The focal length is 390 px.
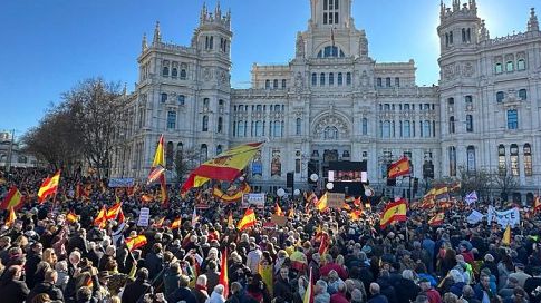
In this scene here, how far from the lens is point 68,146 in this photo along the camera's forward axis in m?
51.2

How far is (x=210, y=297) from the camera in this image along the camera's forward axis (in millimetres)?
7514

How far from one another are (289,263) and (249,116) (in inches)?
2269

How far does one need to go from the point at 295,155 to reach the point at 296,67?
1540 centimetres

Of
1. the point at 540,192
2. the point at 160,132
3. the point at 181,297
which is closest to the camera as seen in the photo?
the point at 181,297

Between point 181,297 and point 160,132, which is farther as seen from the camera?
point 160,132

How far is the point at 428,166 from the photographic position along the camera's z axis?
61.1 metres

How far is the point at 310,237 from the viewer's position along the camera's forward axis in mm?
16806

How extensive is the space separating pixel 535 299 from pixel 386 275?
134 inches

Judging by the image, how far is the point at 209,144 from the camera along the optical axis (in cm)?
6327

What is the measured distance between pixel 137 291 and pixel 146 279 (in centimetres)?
29

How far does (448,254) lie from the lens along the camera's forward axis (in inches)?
434

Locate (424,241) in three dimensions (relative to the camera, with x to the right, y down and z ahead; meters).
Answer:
(5.91, 3.44, 14.44)

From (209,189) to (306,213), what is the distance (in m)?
23.2

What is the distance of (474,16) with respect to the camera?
60.7 metres

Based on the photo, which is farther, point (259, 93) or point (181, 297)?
point (259, 93)

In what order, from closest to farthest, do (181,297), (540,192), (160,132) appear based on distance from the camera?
(181,297) → (540,192) → (160,132)

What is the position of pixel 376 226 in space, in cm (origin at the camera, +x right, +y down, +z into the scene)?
(584, 414, 2087)

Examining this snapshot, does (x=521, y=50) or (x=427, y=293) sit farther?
(x=521, y=50)

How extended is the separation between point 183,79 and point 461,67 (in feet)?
145

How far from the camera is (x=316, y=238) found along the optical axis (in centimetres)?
1507

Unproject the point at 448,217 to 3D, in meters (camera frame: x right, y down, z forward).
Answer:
(12.95, 4.81, 27.30)

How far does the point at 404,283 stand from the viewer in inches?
344
